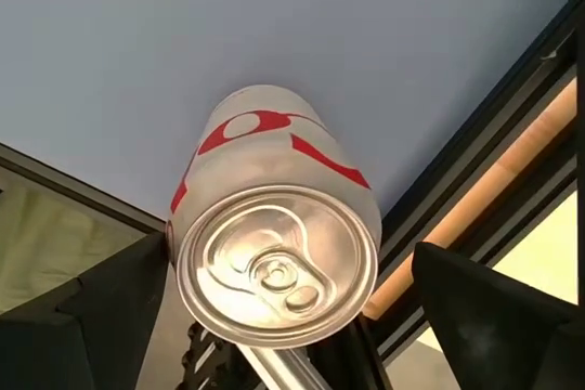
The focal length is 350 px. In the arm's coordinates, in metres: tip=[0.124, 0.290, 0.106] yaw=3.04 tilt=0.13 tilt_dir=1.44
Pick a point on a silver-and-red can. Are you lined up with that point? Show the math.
Silver-and-red can: pixel (274, 238)
Going straight down, the gripper lands at: (295, 256)
Gap right in the image ≈ -0.007 m
Gap up in the image ≈ 0.013 m
Image right, in the arm's axes = (cos(yaw), sin(yaw)) = (cos(3.04), sin(3.04)) = (-0.995, 0.101)
Image up, in the arm's axes = (-sin(yaw), cos(yaw)) = (-0.101, -0.995)
Move = gap right * image right + gap up * image up = -0.007 * (-0.995, 0.101) + 0.013 * (-0.101, -0.995) = (0.006, -0.014) m
Goal = tip + move = (0.124, 0.290) + (0.006, -0.014) = (0.130, 0.276) m
Length of the move = sqrt(0.006^2 + (-0.014)^2) = 0.015 m
Lined up (within 0.02 m)? 0.015 < 0.02, so yes
